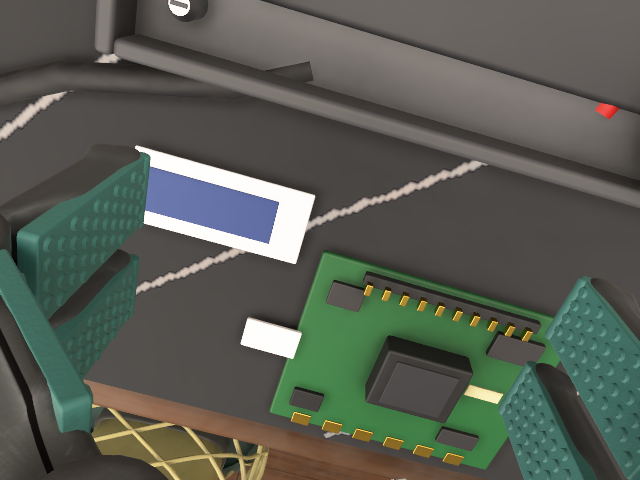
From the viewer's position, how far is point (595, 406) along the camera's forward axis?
109 mm

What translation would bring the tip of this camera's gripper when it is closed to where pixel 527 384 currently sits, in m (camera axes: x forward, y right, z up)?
(0.002, 0.052, -0.026)

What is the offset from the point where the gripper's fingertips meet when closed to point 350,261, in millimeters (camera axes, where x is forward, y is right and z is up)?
(177, 13, 1)

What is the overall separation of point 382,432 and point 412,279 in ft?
0.459

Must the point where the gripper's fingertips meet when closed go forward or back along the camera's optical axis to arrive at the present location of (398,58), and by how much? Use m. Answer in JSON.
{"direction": "forward", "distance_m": 0.112}

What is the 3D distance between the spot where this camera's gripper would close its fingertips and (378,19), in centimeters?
15.9

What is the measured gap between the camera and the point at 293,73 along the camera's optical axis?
252mm

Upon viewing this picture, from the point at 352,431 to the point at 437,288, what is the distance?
0.471ft

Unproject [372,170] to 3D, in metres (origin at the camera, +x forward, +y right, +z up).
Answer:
(0.289, 0.031, 0.041)

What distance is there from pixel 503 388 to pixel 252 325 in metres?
0.185

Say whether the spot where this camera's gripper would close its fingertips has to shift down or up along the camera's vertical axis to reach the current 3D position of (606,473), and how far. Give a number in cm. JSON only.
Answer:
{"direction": "down", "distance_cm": 3.7}

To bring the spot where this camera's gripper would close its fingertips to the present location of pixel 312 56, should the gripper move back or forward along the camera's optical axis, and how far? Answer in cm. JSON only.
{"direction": "forward", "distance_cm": 11.4}

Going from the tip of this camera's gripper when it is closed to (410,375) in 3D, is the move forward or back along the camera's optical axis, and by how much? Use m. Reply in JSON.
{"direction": "forward", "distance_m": 0.191}

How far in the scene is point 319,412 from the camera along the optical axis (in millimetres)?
375

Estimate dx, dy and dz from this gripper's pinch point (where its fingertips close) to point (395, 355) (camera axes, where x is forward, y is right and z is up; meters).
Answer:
(0.187, 0.043, -0.061)

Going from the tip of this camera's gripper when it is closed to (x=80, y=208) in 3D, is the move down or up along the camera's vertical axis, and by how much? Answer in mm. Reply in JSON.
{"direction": "up", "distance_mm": 21}

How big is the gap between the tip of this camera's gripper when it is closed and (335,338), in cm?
21.3

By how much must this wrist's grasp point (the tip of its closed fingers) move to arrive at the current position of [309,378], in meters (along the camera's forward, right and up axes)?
(0.225, -0.014, -0.087)

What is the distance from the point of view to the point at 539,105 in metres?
0.252

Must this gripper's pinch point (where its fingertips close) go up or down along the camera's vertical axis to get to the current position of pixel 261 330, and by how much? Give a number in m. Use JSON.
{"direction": "down", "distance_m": 0.048}
